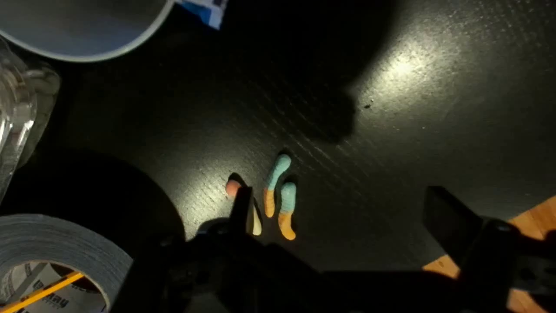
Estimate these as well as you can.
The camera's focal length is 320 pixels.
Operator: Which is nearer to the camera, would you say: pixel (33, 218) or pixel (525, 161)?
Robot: pixel (33, 218)
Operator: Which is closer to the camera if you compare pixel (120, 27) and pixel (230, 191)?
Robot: pixel (120, 27)
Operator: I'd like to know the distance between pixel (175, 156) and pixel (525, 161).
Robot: 26.9 cm
